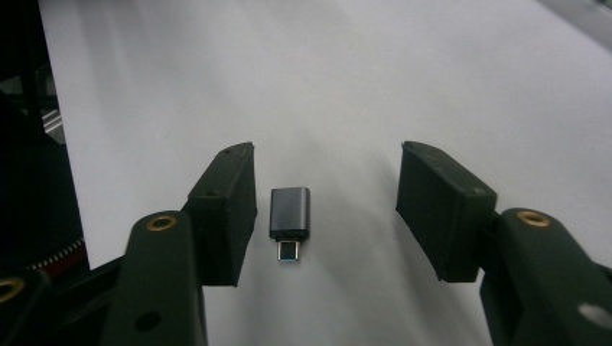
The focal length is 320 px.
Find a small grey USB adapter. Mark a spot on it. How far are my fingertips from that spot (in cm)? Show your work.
Where the fingertips would meet: at (330, 191), depth ≈ 11.2 cm
Small grey USB adapter: at (289, 208), depth ≈ 11.4 cm
Ahead = object depth - fingertip depth = 11.4 - 11.2 = 0.2 cm
Right of the fingertips ≈ -1.5 cm
Down from the fingertips ≈ 0.6 cm
Straight-line distance = sqrt(ahead^2 + right^2 + down^2) = sqrt(0.2^2 + (-1.5)^2 + 0.6^2) = 1.6 cm
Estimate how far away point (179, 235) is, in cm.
6.6
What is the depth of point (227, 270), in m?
0.078
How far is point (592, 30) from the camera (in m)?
0.121
